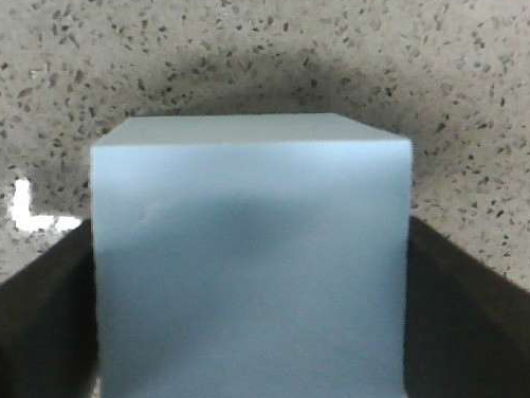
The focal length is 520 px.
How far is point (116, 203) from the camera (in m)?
0.10
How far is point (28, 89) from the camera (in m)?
0.15
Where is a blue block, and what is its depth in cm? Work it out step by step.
Location: (252, 232)
Edge pixels: (96, 261), (405, 261)
Span in the image = 405 - 96 = 309 px
Real span ~ 5.9 cm
Depth = focal length * real span / span in the image = 520 * 5.9 / 309 = 9.9 cm
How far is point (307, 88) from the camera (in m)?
0.16
